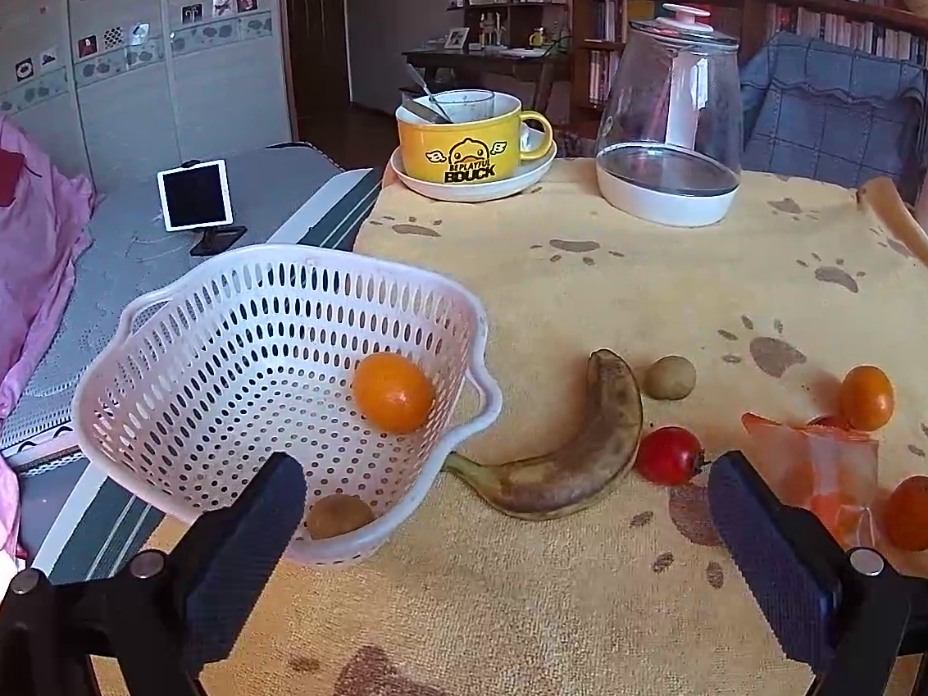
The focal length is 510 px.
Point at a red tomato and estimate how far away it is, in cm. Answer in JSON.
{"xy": [669, 458], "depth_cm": 22.2}
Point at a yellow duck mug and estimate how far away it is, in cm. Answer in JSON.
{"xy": [487, 140], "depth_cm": 47.4}
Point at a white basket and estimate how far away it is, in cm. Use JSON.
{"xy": [241, 369], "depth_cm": 26.6}
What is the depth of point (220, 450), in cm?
23.1
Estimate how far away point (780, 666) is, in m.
0.15
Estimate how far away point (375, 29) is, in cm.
398.8
